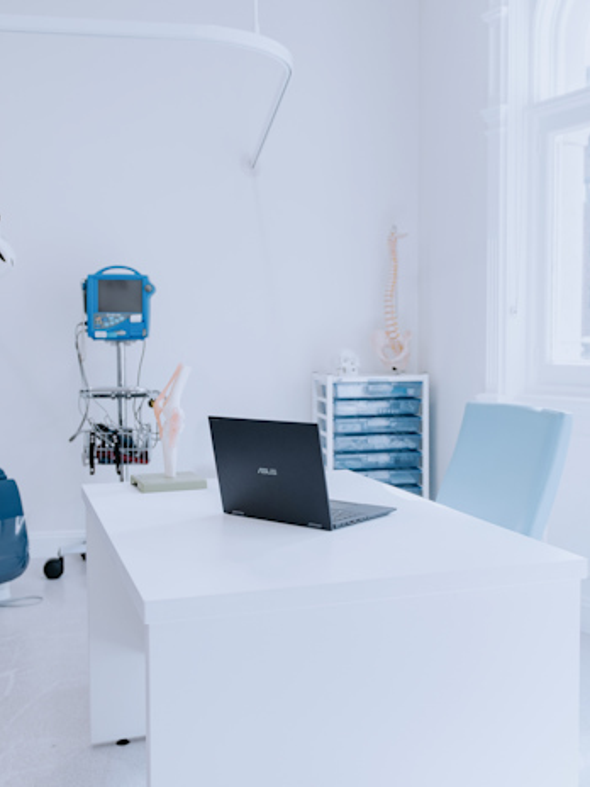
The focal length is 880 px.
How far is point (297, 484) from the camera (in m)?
1.804
